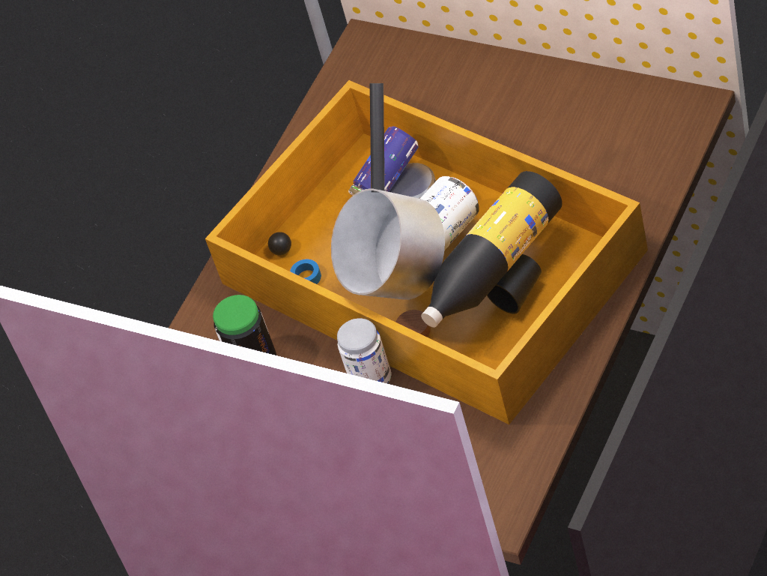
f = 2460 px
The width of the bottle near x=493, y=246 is 0.09 m.
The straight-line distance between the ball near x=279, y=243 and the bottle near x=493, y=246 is 0.42 m.
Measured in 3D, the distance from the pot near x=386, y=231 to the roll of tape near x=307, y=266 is 0.20 m.
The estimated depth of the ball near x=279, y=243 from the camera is 4.14 m.
